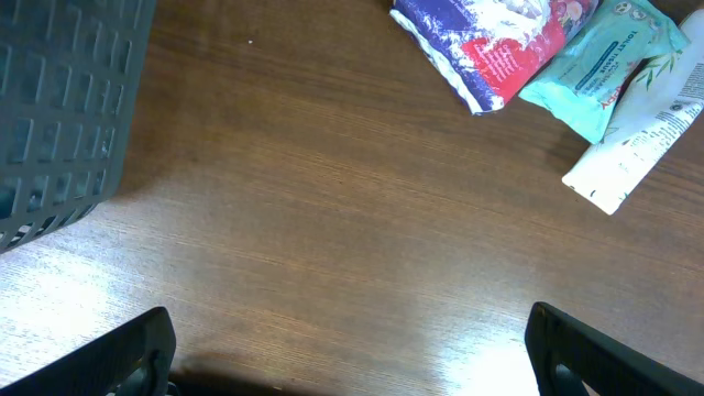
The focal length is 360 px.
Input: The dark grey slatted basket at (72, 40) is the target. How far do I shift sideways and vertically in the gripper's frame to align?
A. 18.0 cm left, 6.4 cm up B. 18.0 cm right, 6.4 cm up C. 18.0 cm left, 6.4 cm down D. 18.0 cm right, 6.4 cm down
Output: A
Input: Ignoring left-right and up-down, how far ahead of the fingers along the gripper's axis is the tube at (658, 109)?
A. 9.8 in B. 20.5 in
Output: A
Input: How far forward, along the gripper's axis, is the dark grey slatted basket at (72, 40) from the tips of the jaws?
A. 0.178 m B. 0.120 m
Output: A
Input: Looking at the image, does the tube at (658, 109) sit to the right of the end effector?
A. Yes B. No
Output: A
